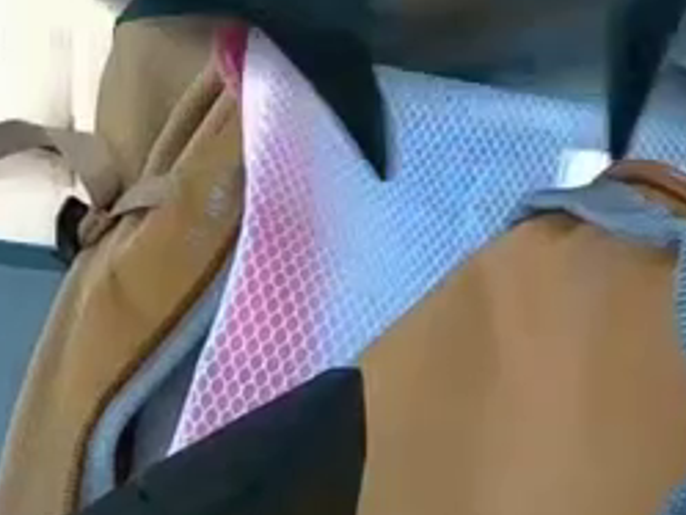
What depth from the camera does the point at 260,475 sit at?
0.257ft

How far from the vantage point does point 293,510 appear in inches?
3.28

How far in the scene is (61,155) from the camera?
43.7 cm

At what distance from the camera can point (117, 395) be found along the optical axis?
27.0 centimetres

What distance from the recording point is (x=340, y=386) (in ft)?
0.33

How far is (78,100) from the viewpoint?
1.476ft

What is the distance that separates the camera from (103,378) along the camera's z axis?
0.27 meters

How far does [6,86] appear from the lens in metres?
0.46
